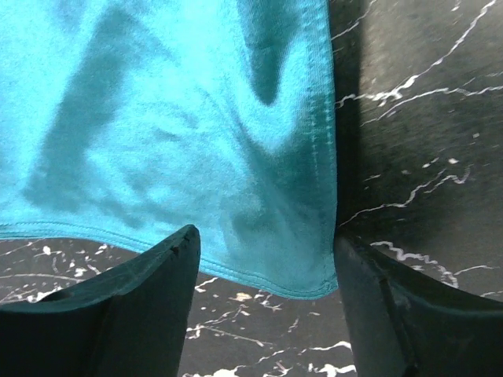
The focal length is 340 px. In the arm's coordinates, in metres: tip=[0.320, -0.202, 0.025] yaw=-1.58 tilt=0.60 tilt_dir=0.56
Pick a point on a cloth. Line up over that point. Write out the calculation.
Cloth: pixel (139, 109)
Where the gripper would land: (272, 223)
Offset right in the image ≈ -0.070 m
Offset up in the image ≈ 0.047 m
Image right, in the arm's axes = (cos(yaw), sin(yaw)) = (cos(-1.58), sin(-1.58)) = (-0.009, -1.000)
Image up, in the arm's axes = (-sin(yaw), cos(yaw)) = (1.000, -0.009)
Move = offset right · image right + offset up · image up = -0.070 · (-0.009, -1.000) + 0.047 · (1.000, -0.009) = (0.048, 0.070) m
Target = tip + move = (0.320, -0.202) + (0.048, 0.070) = (0.368, -0.132) m
Distance to move = √(0.048² + 0.070²) = 0.085 m
Lined up before the move (within 0.02 m)? 0.085 ≥ 0.02, so no
